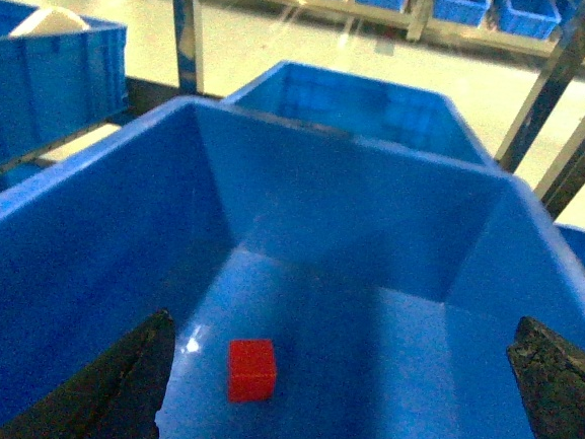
[request] what depth is the small matte red cube at
[reply] The camera is separated from the small matte red cube by 0.324 metres.
[request] Looking at the picture, what's the actual width of the small matte red cube?
[reply] For the small matte red cube, the width is 0.036 metres.
[request] Give me the depth of the large deep blue crate at (396, 347).
[reply] The large deep blue crate at (396, 347) has a depth from the camera of 0.418 metres.
[request] Please estimate how far the large deep blue crate at (396, 347) lies from the small matte red cube at (252, 367).
[reply] Between the large deep blue crate at (396, 347) and the small matte red cube at (252, 367), the distance is 0.164 metres.
